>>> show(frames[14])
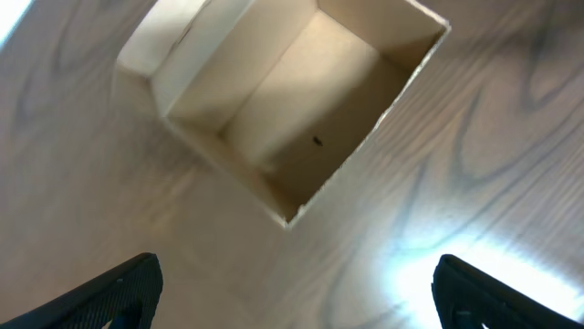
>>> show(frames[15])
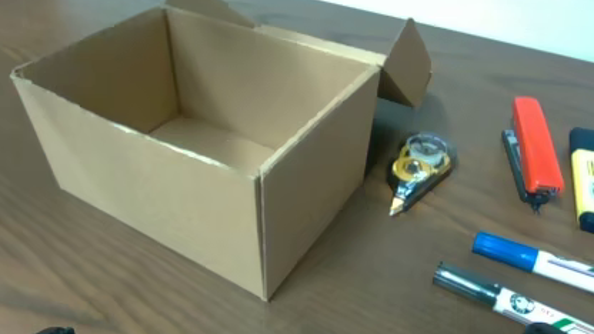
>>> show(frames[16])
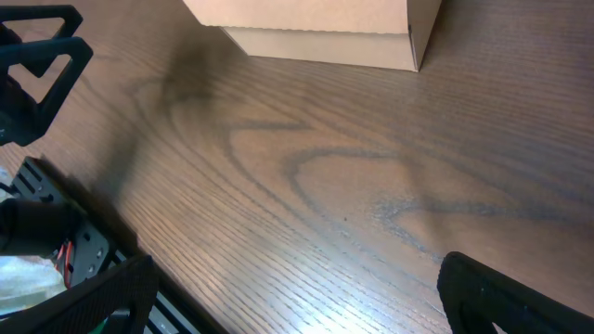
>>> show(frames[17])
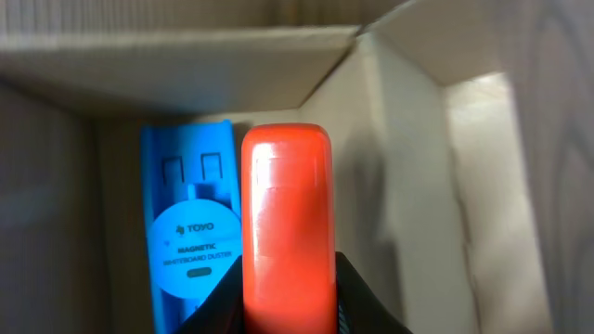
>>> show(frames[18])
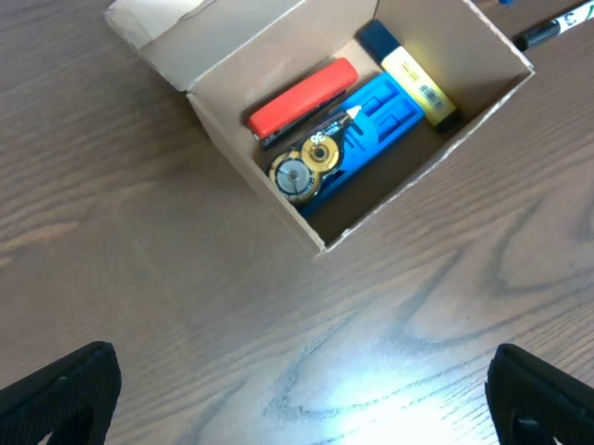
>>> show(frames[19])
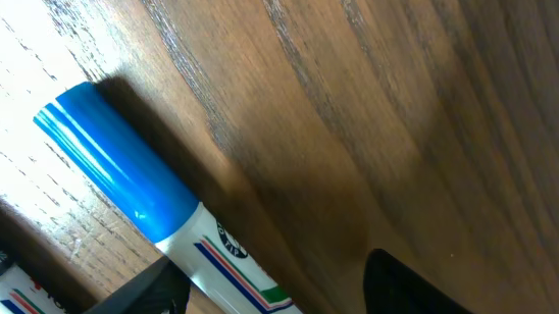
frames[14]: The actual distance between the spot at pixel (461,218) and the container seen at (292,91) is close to 218 mm.
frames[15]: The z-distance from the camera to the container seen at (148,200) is 280 mm.
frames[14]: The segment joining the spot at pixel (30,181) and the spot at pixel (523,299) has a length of 511 mm.
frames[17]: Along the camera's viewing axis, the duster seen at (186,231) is 162 mm out.
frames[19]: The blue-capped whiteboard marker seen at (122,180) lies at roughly 73 mm from the camera.
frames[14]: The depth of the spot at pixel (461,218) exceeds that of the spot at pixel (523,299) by 227 mm.
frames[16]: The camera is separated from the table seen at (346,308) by 232 mm.
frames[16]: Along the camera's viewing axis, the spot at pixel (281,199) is 281 mm out.
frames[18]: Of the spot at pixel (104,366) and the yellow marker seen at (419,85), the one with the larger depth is the yellow marker seen at (419,85).
